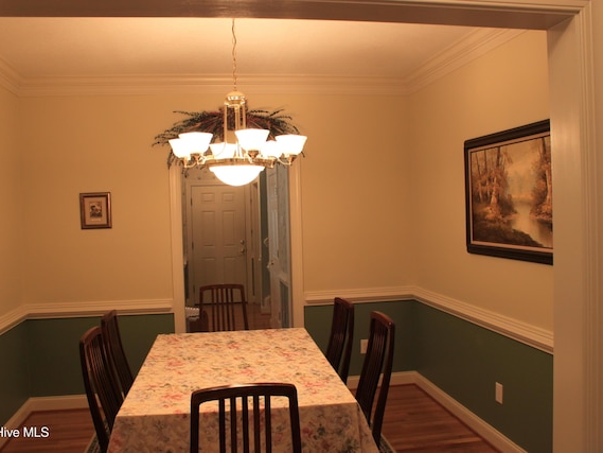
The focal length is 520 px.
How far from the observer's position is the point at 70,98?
12.9 ft

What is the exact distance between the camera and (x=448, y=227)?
12.3ft

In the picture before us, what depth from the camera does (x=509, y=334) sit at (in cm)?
300

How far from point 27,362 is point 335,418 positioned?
9.49 ft

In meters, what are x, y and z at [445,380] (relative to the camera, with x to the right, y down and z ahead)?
(1.06, 1.13, 3.85)

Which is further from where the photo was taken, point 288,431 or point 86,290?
point 86,290

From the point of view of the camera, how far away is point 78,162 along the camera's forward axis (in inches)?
156

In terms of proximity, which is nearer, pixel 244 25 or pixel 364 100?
pixel 244 25

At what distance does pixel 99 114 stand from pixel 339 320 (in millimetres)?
2454

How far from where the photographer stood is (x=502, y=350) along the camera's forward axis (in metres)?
3.09

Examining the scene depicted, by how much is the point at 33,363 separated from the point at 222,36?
2.81 m

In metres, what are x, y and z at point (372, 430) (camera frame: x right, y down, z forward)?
(0.32, 0.91, 2.34)

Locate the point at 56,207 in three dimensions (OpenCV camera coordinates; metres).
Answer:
(-1.87, -0.15, 3.94)

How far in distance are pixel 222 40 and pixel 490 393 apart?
274 centimetres

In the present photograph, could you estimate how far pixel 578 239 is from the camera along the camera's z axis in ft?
4.52

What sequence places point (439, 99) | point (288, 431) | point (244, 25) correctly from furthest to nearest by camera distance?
point (439, 99) > point (244, 25) > point (288, 431)

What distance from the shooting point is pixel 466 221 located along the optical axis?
3456 mm

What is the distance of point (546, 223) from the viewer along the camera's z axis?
8.76 ft

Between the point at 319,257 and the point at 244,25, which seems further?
the point at 319,257

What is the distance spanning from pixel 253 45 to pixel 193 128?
2.16ft

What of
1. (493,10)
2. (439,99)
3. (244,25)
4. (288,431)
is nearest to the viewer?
(493,10)

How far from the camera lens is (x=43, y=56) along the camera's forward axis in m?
3.40

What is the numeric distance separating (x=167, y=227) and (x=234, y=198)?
369cm
